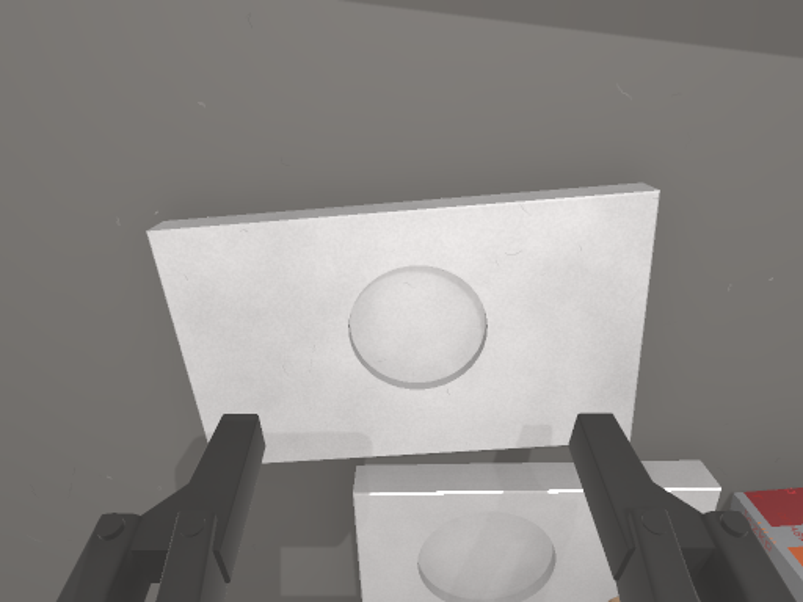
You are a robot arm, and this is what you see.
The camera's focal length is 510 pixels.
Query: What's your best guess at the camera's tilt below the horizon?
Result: 67 degrees.
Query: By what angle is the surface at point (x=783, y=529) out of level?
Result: 90 degrees.
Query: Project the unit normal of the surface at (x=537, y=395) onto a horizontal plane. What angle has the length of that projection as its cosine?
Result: 90 degrees.
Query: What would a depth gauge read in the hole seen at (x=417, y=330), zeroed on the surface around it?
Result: 0.4 cm.
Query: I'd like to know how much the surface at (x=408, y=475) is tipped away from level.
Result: 90 degrees.
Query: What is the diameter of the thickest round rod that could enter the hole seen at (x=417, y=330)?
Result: 3.7 cm.
